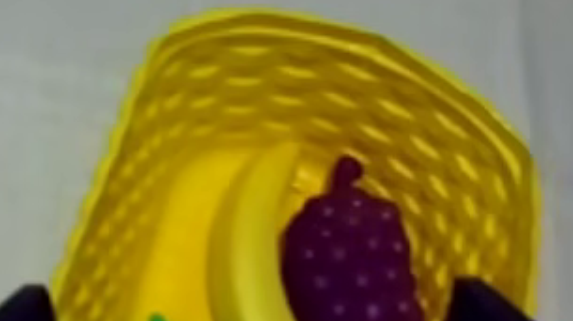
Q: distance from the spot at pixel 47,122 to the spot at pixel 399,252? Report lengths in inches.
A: 7.6 in.
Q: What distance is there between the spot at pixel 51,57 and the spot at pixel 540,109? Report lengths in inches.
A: 12.1 in.
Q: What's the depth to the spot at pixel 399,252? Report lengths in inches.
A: 13.4 in.
